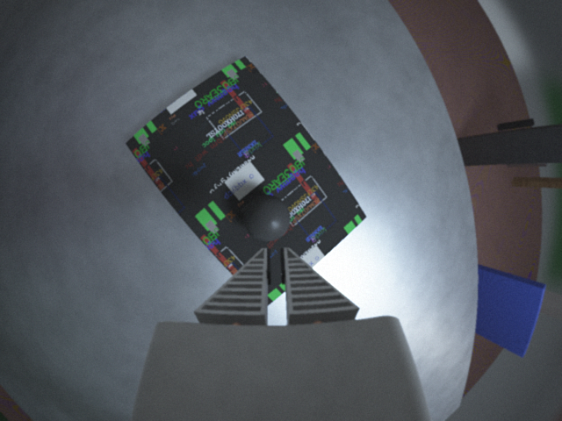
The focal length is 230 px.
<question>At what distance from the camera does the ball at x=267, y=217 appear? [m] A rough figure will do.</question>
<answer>0.19 meters.</answer>
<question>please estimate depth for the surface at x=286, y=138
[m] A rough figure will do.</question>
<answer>0.23 meters.</answer>
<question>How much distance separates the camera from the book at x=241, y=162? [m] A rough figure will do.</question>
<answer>0.22 meters.</answer>
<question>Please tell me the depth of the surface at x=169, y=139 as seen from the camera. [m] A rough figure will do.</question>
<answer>0.20 meters.</answer>
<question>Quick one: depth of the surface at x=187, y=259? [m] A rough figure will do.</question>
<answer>0.23 meters.</answer>
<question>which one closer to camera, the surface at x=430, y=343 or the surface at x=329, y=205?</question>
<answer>The surface at x=329, y=205.</answer>
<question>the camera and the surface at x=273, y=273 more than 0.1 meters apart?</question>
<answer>Yep.</answer>
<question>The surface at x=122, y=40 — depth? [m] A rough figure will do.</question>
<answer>0.19 meters.</answer>
